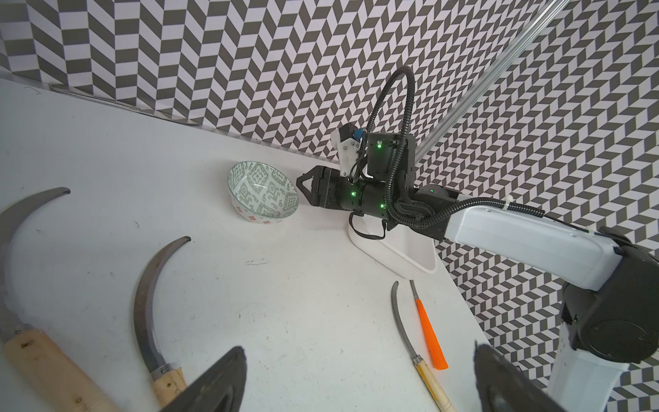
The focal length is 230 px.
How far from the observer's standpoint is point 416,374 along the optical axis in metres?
0.44

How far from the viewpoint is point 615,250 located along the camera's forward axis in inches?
9.63

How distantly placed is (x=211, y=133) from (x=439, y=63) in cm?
61.8

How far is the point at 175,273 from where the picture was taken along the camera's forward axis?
0.30 meters

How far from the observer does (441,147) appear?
885 mm

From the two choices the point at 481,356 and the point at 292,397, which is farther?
the point at 292,397

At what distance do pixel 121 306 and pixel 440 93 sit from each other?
87.6cm

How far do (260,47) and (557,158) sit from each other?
788 mm

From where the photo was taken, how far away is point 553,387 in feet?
1.02

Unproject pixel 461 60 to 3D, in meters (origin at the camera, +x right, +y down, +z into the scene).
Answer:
(0.331, -0.441, 0.679)

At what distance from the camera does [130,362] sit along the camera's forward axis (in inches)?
9.19

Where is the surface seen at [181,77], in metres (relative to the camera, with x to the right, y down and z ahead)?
(-0.299, -0.239, 0.413)

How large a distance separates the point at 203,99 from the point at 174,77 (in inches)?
2.06

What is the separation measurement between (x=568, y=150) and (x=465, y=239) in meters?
0.57

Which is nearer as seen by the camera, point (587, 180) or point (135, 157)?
point (135, 157)

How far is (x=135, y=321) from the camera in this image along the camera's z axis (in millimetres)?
250

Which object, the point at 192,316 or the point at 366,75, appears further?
the point at 366,75

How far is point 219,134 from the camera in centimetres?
51.4

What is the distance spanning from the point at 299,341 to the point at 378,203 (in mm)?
230

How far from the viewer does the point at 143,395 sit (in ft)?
0.74

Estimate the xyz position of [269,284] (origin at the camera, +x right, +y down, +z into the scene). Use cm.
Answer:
(-12.5, 9.6, 36.7)

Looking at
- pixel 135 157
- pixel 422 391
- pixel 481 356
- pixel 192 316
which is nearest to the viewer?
pixel 481 356

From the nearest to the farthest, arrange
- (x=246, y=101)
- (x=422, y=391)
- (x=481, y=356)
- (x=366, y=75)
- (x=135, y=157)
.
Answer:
(x=481, y=356)
(x=135, y=157)
(x=422, y=391)
(x=246, y=101)
(x=366, y=75)
